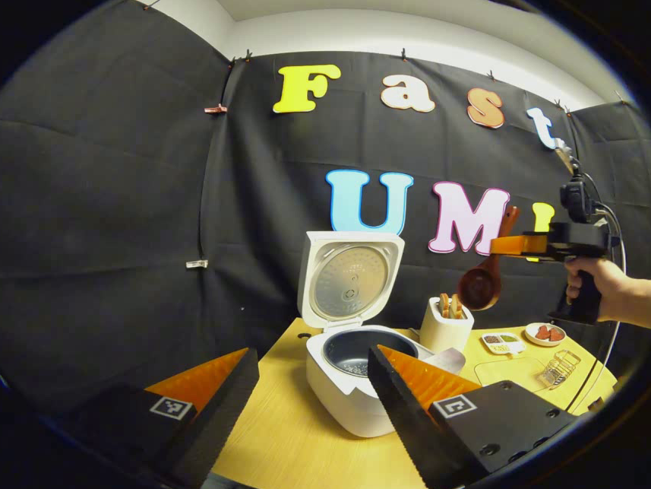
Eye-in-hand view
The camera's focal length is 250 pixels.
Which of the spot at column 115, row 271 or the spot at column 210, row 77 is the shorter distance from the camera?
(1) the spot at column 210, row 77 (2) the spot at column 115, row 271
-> 2
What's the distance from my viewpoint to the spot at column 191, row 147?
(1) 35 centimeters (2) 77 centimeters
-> 2
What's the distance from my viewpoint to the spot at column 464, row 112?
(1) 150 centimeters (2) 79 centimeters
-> 2
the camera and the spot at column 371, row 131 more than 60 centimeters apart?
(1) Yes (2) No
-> 1
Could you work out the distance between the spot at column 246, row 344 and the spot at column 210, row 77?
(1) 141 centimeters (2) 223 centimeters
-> 1
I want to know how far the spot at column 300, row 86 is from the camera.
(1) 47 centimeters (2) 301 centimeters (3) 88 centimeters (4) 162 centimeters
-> 3
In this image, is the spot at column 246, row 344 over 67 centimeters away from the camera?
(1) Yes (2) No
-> 1
